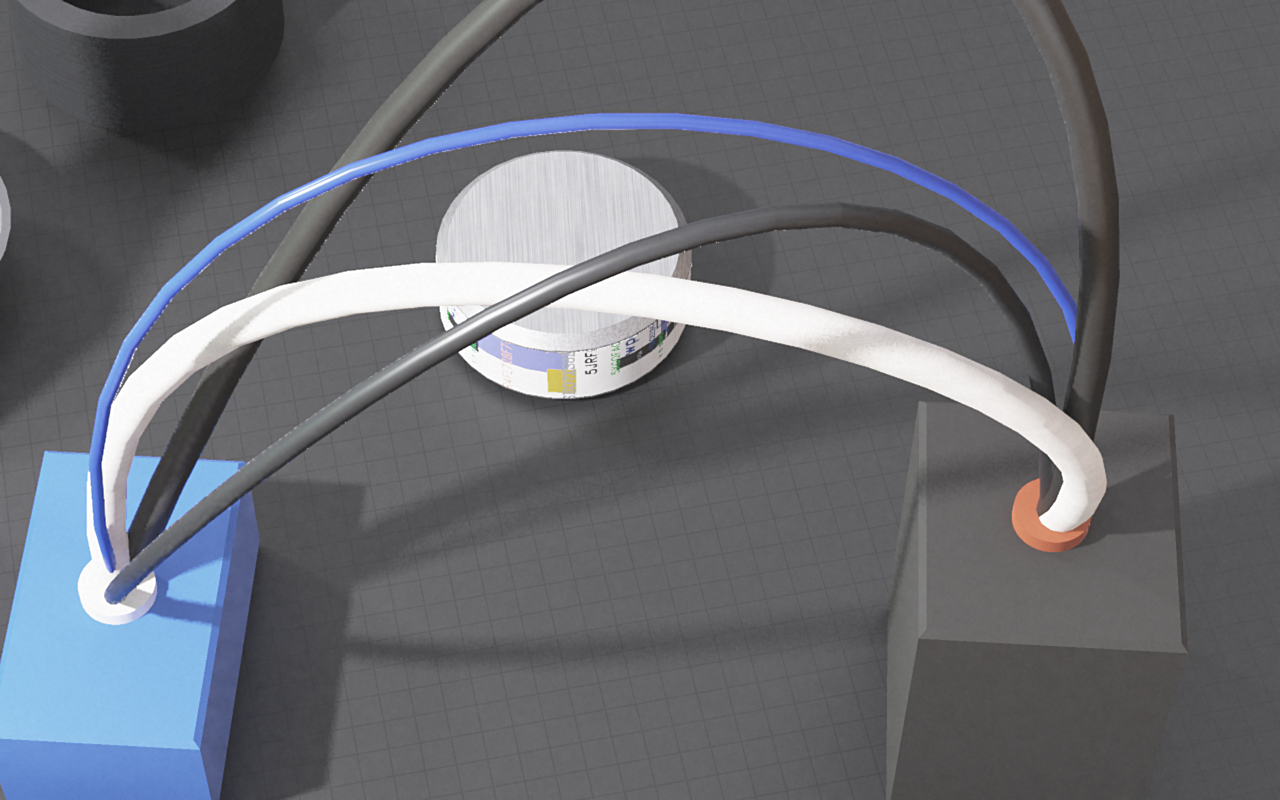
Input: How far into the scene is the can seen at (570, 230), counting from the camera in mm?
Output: 983 mm
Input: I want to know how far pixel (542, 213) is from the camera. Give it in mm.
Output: 987 mm
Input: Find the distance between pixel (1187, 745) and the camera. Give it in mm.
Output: 913 mm
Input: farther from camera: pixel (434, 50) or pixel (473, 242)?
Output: pixel (473, 242)
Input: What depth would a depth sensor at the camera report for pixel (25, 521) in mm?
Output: 955 mm
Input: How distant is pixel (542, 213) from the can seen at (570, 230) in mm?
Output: 12 mm
